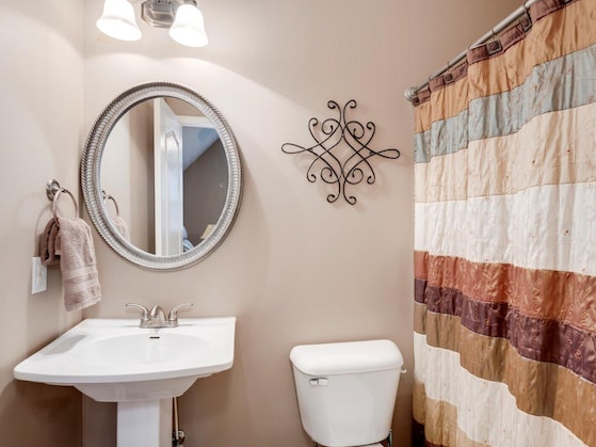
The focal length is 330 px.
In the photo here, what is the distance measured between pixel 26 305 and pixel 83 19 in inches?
47.7

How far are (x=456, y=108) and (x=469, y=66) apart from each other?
0.52ft

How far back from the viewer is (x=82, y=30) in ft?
4.77

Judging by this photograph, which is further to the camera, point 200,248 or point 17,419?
point 200,248

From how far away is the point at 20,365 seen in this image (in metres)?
1.04

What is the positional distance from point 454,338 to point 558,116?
87 centimetres

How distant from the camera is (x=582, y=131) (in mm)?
806

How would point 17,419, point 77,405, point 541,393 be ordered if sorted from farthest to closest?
point 77,405 > point 17,419 > point 541,393

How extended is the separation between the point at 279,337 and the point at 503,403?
35.1 inches

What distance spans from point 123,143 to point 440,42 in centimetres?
160

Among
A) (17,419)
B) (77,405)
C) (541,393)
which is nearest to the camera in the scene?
(541,393)

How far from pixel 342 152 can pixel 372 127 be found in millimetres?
191

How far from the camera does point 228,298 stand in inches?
59.8

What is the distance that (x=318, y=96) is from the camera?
5.16 feet

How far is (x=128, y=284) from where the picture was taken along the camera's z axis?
148cm

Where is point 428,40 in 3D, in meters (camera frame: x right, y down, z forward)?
(0.64, -0.91, 1.64)

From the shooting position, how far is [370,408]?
1.39 metres

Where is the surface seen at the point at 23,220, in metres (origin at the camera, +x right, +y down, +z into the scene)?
(-0.92, -0.01, 1.12)

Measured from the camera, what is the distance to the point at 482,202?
1.12 m

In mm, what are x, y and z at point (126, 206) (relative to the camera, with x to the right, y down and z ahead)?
(-771, -76, 1498)

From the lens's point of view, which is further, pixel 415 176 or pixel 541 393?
pixel 415 176

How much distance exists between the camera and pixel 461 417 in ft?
3.92
